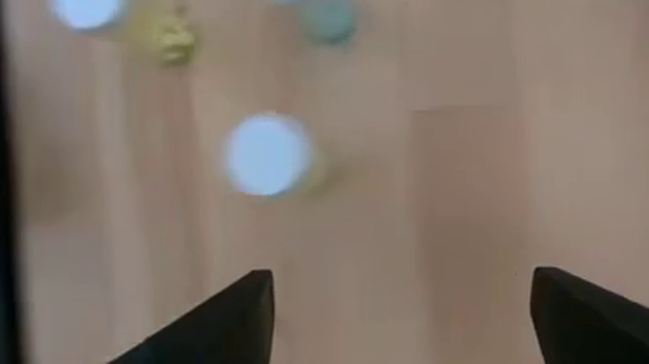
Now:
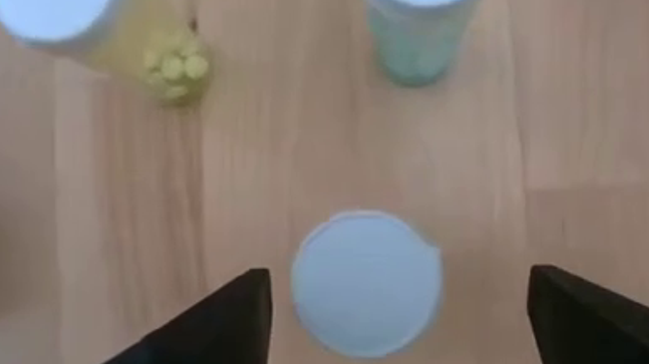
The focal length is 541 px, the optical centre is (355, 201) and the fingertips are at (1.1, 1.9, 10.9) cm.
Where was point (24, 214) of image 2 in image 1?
[78, 144]
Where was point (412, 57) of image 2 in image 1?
[314, 25]
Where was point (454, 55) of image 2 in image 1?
[354, 18]
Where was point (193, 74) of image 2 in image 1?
[183, 43]
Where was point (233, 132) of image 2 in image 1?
[212, 82]
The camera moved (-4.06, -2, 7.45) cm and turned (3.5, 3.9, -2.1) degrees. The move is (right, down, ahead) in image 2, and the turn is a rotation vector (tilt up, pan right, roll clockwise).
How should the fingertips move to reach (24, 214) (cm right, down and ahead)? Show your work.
Match in image 1: (78, 144)
Lens distortion: small
Corrected for the turn = (78, 144) rotated by (-3.5, -3.9, 2.1) degrees = (33, 165)
Shift in y = 165 - 214 = -49 px
Pixels from centre = 165 - 201 = -36 px
Depth = (focal length × move down - pixels from centre × move ahead) / shift = (541 × (-2) - (-36) × 7.45) / (-49) = (-1082 - (-268.2)) / (-49) = -813.8 / (-49) = 16.6 cm
Right of the camera = (x - centre x) × depth / focal length = (24 - 355) × 16.6 / 541 = -10.2 cm
Down from the camera = (y - centre y) × depth / focal length = (214 - 201) × 16.6 / 541 = 0.4 cm
Offset = (right, down, depth) - fingertips = (-10.2, 0.4, 16.6) - (1.1, 1.9, 10.9) = (-11.3, -1.5, 5.7) cm
Between the fingers? no
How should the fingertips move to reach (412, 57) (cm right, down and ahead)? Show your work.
Match in image 1: (314, 25)
Lens distortion: small
Corrected for the turn = (314, 25) rotated by (-3.5, -3.9, 2.1) degrees = (284, 58)
Shift in x = 284 - 412 = -128 px
Pixels from centre = 284 - 355 = -71 px
Depth = (focal length × move right - pixels from centre × move ahead) / shift = (541 × (-4.06) - (-71) × 7.45) / (-128) = (-2196.46 - (-528.95)) / (-128) = -1667.51 / (-128) = 13.0 cm
Right of the camera = (x - centre x) × depth / focal length = (412 - 355) × 13.0 / 541 = 1.4 cm
Down from the camera = (y - centre y) × depth / focal length = (57 - 201) × 13.0 / 541 = -3.5 cm
Offset = (right, down, depth) - fingertips = (1.4, -3.5, 13.0) - (1.1, 1.9, 10.9) = (0.3, -5.4, 2.1) cm
Between the fingers? no
